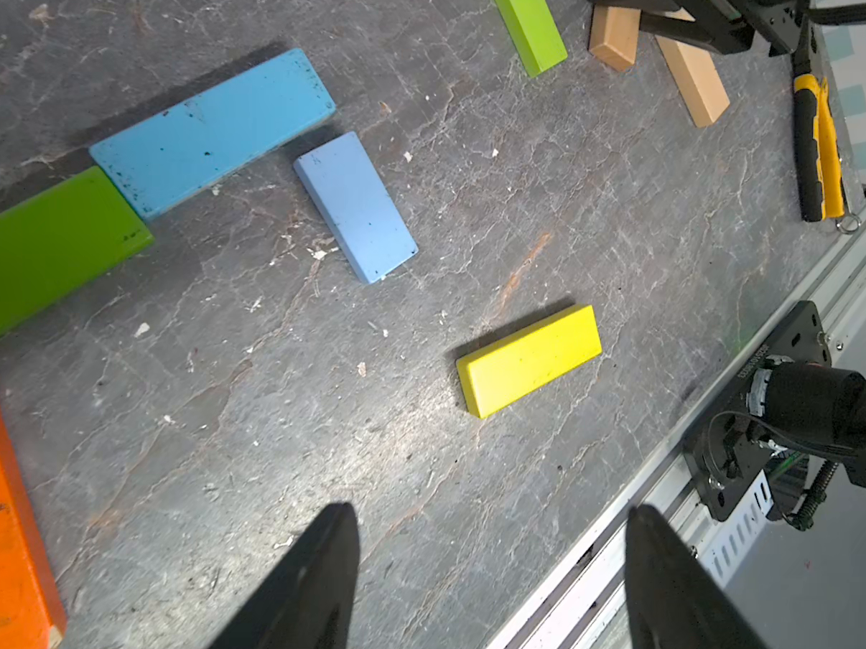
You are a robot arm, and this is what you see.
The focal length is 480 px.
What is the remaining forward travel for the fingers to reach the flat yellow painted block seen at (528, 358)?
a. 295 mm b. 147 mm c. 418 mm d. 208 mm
b. 147 mm
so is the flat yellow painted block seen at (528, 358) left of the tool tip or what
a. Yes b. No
b. No
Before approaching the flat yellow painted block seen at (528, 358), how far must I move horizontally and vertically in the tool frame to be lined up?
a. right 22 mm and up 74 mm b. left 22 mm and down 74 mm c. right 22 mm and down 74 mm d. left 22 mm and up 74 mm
c. right 22 mm and down 74 mm
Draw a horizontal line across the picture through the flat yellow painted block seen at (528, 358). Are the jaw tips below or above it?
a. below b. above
a. below
